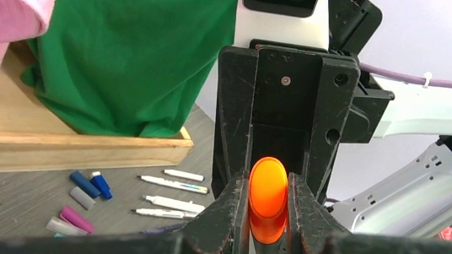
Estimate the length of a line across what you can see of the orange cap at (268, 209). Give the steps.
True span ≈ 3.5 cm
Opposite edges: (268, 157), (268, 244)
Span in pixels = 244 − 157 = 87 px
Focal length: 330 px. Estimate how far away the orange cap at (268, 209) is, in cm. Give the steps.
Depth = focal length × true span ÷ span in pixels = 330 × 3.5 ÷ 87 = 13.3 cm
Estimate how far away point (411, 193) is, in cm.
45.3
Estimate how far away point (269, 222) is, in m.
0.125
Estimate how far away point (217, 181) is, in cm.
22.7
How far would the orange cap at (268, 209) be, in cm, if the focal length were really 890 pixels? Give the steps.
Depth = focal length × true span ÷ span in pixels = 890 × 3.5 ÷ 87 = 35.8 cm
